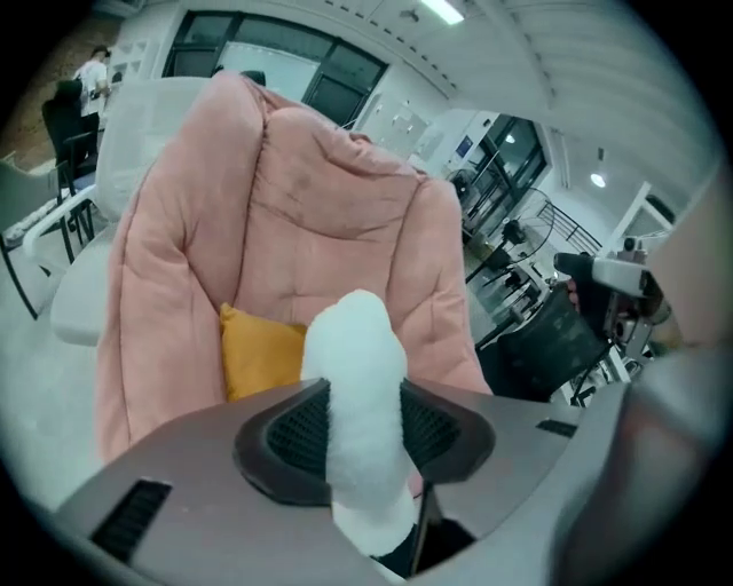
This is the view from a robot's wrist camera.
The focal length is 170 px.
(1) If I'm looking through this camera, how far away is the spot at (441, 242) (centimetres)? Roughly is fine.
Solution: 36 cm.
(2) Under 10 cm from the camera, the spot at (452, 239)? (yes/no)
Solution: No.
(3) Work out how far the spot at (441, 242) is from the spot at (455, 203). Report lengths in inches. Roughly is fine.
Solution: 4 in.
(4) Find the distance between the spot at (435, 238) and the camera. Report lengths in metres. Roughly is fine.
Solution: 0.36 m.
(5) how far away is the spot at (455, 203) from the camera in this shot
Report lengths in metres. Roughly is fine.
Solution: 0.35 m.
